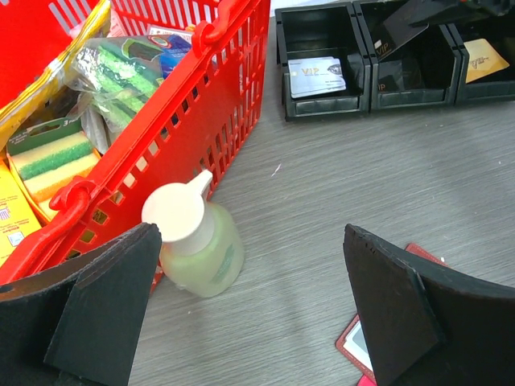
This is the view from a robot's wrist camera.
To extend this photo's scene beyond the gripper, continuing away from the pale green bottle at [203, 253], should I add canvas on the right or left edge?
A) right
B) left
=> A
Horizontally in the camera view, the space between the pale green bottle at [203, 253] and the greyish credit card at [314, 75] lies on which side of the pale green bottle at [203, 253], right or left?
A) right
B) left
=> A
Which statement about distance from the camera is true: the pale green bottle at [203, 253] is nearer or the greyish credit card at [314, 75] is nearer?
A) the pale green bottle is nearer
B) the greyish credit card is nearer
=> A
